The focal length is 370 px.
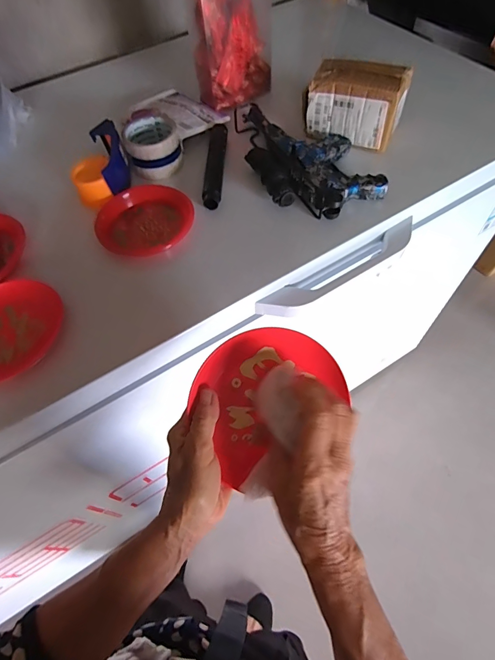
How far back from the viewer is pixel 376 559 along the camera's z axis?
1.30 metres

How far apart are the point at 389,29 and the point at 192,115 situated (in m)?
0.72

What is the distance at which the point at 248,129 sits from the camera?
2.220 ft

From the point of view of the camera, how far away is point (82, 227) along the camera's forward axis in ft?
1.90

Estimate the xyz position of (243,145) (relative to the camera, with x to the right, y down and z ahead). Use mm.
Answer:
(-8, -330, 668)

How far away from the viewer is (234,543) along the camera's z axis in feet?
3.70

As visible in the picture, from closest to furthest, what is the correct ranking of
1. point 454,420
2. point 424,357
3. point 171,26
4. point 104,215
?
point 104,215 < point 171,26 < point 454,420 < point 424,357

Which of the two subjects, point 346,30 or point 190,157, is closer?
point 190,157

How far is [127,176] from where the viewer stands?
629mm

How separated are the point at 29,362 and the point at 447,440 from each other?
50.41 inches

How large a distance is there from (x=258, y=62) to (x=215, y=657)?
2.858ft

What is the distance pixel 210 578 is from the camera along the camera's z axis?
1.09 m

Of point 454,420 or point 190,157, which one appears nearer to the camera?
point 190,157

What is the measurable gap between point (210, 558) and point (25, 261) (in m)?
1.00

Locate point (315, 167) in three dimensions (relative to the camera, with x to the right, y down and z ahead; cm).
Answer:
(10.4, -24.8, 56.7)

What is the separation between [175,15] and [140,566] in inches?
44.31

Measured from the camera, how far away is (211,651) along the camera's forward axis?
35.3 cm

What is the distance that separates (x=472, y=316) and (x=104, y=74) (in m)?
1.65

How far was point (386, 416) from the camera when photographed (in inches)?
57.02

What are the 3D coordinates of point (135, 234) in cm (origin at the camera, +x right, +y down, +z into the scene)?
(-17.1, -14.5, 56.8)

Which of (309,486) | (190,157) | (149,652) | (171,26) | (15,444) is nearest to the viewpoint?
(309,486)

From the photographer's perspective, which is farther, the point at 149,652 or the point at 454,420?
the point at 454,420

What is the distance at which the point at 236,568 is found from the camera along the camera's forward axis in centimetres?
109.7
